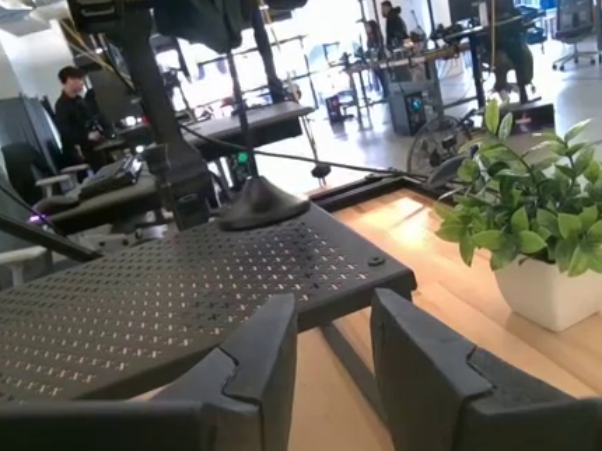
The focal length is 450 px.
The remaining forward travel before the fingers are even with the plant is 21.6 centimeters.
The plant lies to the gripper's right.
